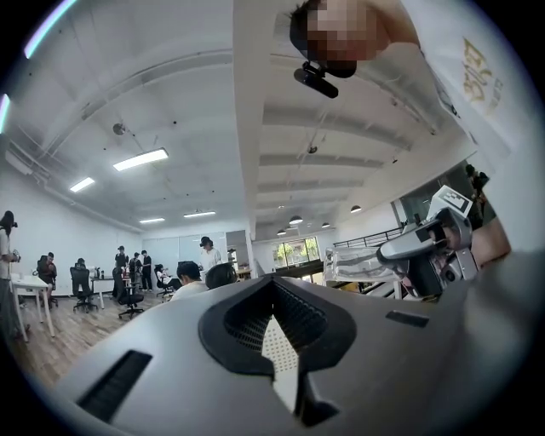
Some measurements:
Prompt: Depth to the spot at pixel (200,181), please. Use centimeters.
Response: Maybe 370.6 cm.

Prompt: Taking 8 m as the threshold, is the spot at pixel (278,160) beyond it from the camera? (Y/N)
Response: N

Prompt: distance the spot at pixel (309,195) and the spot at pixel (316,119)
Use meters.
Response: ~3.792 m

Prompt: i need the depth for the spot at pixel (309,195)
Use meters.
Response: Maybe 5.827 m.

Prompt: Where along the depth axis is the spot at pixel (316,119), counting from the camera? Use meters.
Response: About 2.299 m from the camera.

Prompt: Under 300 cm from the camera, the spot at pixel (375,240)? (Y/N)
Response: N

